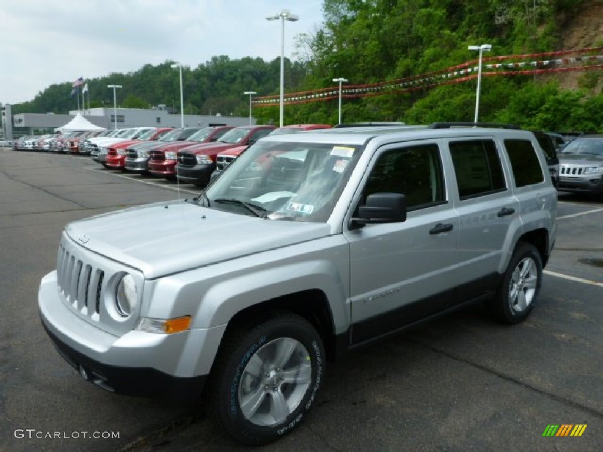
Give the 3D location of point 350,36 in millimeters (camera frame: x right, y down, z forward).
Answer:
(5627, -21997, 60250)

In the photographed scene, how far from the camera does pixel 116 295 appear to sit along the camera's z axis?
8.96 feet

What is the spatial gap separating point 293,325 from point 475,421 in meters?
1.30

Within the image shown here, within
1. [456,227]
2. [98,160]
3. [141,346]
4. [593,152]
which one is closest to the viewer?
[141,346]

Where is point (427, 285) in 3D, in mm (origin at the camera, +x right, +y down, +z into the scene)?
(914, 433, 3766)

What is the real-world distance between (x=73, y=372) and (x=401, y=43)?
56767 mm

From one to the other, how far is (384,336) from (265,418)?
1.03 meters

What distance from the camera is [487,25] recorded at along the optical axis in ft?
156

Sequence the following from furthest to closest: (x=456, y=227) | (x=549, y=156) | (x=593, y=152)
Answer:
(x=593, y=152)
(x=549, y=156)
(x=456, y=227)

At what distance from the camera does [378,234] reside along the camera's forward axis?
3.37 m

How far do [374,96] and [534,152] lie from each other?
47.0m

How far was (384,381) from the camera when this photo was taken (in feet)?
12.1

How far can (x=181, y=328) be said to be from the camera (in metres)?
2.55

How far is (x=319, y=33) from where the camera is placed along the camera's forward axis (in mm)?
64312

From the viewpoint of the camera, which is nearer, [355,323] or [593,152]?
[355,323]

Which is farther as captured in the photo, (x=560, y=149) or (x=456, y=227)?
(x=560, y=149)

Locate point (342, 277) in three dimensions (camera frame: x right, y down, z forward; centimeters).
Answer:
(25, 31, 316)

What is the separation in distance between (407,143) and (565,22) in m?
44.0

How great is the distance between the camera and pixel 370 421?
317 cm

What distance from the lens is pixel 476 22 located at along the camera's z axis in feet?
160

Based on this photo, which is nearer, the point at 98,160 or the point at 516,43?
the point at 98,160

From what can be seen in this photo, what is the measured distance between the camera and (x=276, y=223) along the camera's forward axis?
322 cm

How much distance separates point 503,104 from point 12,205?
107 feet
